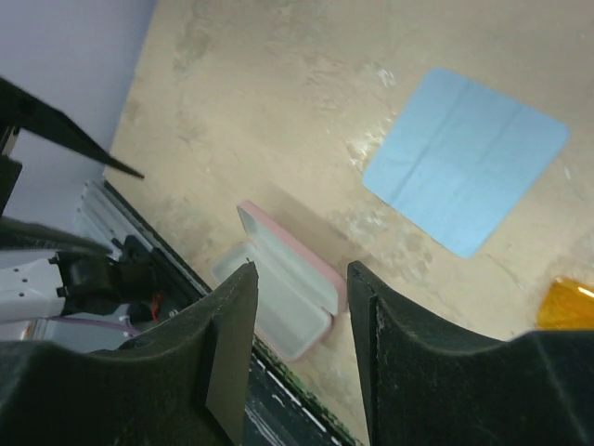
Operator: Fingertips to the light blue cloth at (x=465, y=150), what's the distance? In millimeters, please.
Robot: 252 mm
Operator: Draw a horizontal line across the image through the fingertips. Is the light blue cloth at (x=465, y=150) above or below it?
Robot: above
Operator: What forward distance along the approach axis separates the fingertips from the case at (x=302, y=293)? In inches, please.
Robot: 5.0 in
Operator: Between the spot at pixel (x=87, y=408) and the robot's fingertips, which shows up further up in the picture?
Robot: the robot's fingertips
